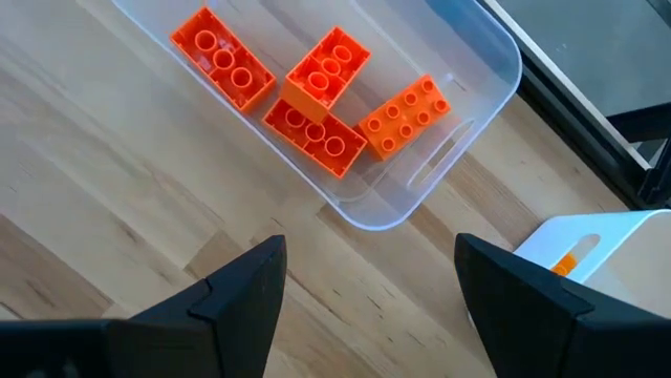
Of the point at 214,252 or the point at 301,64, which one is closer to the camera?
the point at 301,64

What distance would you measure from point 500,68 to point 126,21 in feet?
0.950

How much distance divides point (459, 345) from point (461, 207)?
111 mm

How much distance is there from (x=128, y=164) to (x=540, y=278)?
0.256m

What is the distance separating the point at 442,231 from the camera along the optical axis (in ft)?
0.895

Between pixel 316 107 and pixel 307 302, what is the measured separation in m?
0.142

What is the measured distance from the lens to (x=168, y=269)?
239 millimetres

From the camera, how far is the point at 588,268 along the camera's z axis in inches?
7.84

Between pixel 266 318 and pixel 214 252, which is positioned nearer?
pixel 266 318

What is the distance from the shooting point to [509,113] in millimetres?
285

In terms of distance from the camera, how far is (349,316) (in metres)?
0.258

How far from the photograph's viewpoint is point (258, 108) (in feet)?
0.795

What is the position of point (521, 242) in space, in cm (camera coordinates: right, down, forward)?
(15.1, 4.4, 28.3)

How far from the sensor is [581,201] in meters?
0.292

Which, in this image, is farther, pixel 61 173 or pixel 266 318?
pixel 61 173

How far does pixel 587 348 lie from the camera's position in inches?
2.20

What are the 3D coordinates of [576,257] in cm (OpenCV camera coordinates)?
(16.3, 4.7, 23.3)
